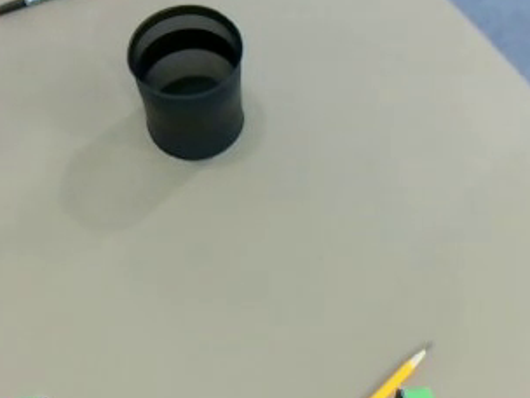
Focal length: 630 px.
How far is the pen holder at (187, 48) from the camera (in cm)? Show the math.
Actual size: about 12.2 cm
Opposite edges: (183, 6), (187, 159)
Apparent size = sqrt((187 - 183)^2 + (159 - 6)^2) = 153 px
Depth = focal length * actual size / apparent size = 630 * 12.2 / 153 = 50.2 cm
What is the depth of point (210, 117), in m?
0.460
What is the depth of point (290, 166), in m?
0.511
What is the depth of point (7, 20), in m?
0.581
